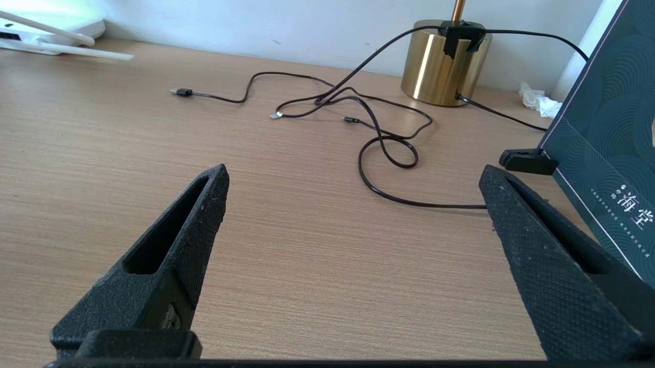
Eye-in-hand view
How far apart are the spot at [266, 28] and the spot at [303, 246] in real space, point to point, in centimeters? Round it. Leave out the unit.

46

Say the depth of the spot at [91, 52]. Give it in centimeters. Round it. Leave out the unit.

50

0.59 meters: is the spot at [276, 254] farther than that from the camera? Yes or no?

No.

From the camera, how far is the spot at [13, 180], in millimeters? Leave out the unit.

304

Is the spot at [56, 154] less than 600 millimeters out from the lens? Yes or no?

Yes.

